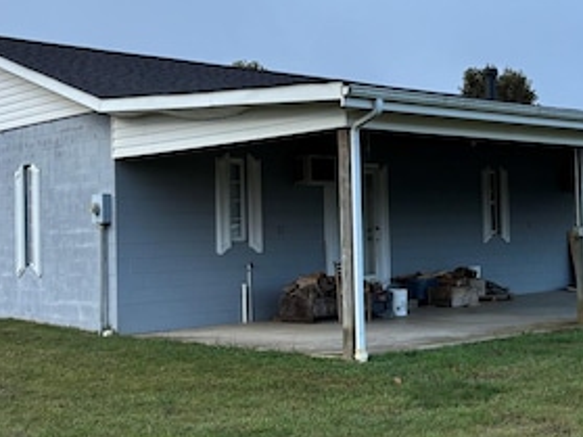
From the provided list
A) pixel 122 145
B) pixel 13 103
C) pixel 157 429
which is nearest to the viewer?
pixel 157 429

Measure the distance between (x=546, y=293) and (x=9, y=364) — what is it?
9.27 metres

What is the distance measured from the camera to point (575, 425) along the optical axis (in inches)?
208

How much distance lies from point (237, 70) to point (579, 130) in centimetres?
727

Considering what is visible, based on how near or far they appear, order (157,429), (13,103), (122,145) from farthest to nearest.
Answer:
(13,103) → (122,145) → (157,429)

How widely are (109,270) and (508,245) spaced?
6926 mm

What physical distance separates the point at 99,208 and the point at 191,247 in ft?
4.19

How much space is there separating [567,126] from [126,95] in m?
5.06

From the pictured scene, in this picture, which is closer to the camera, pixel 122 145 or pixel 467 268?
pixel 122 145

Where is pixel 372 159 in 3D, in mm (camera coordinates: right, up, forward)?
(1169, 834, 12911)

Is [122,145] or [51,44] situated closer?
[122,145]

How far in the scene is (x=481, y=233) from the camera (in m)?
14.5

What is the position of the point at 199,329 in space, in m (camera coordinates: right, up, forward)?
(-1.06, -1.32, 11.20)

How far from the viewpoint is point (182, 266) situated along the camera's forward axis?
446 inches

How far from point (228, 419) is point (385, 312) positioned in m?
6.31

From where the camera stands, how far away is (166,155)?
10747 mm

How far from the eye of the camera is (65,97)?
11.3 m

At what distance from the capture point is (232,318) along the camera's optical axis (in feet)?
38.3

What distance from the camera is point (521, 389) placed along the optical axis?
6.45 m

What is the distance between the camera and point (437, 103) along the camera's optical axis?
27.0ft

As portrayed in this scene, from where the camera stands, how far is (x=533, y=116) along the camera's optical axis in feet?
30.6

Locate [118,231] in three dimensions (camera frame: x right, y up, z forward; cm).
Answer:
(-194, -14, 1081)
